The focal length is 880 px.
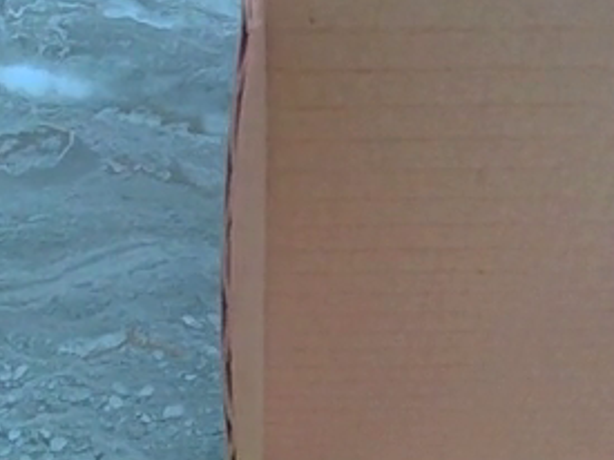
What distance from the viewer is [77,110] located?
23.9 cm

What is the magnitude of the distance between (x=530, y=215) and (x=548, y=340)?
0.021m

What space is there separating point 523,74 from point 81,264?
143mm

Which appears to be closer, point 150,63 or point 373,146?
point 373,146

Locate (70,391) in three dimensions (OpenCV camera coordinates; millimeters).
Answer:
(-51, 35, 185)

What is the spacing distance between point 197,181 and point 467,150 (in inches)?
5.57

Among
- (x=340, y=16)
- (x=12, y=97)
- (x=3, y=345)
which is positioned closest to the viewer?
(x=340, y=16)

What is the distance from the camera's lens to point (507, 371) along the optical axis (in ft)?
0.376

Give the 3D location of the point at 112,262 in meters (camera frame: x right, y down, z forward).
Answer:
(-0.047, 0.008, 0.207)

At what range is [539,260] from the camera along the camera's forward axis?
4.02 inches

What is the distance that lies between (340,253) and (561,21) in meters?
0.033

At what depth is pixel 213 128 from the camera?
23.8 centimetres

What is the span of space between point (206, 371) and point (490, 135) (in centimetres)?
11.6

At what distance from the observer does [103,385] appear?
0.613 feet

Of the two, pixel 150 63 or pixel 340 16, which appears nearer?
pixel 340 16

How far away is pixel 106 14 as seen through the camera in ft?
0.872

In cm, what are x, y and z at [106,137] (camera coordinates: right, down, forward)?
(-5.4, -2.5, 23.3)

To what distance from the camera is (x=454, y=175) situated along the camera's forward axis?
93mm

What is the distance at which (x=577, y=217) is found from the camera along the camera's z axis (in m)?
0.098

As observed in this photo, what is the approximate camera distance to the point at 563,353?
11.3 cm

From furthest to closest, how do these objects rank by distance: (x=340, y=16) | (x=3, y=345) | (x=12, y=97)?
(x=12, y=97) > (x=3, y=345) > (x=340, y=16)

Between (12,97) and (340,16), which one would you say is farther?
(12,97)

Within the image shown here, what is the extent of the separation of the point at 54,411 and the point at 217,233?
0.059 metres
